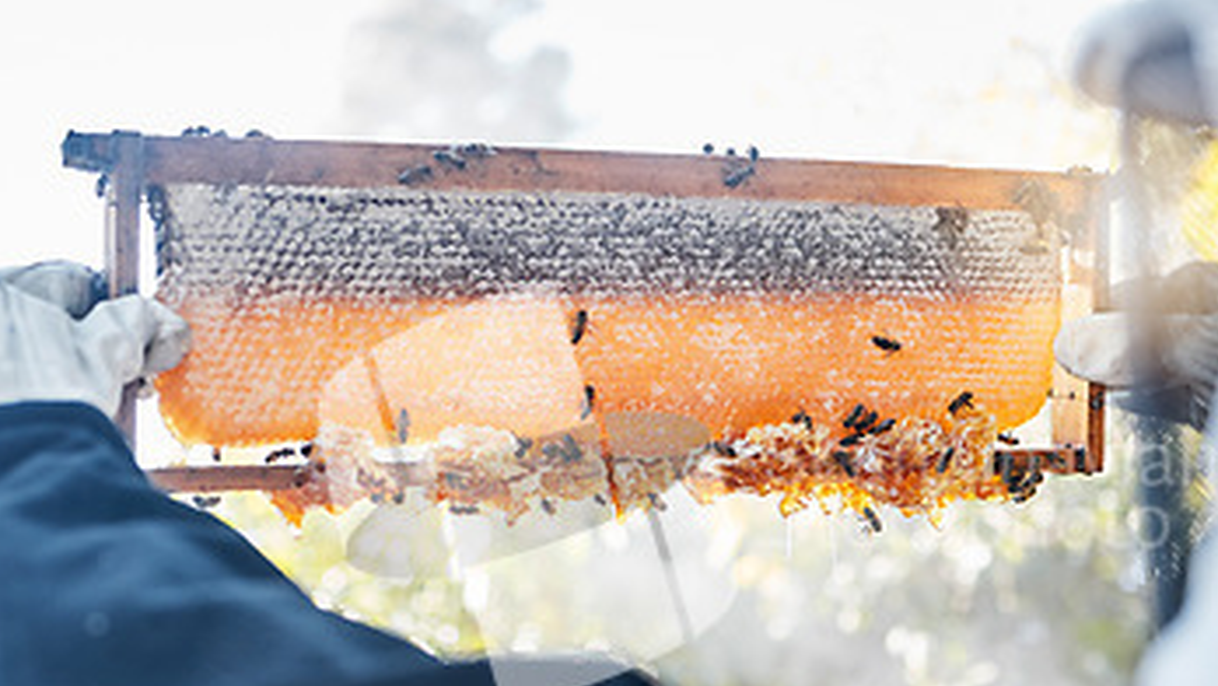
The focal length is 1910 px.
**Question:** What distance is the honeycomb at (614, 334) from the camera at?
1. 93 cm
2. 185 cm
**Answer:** 1.

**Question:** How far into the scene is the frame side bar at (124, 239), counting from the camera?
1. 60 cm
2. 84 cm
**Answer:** 2.

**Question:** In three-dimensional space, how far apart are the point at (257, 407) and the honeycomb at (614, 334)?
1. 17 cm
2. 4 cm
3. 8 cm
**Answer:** 1.

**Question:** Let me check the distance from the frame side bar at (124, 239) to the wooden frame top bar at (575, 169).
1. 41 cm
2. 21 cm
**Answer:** 2.

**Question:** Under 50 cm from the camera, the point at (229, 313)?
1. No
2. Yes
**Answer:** 1.

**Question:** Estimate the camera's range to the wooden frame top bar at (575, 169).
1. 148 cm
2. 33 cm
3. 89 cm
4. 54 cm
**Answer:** 3.

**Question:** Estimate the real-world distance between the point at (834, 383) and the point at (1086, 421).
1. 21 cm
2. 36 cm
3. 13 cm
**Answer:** 3.

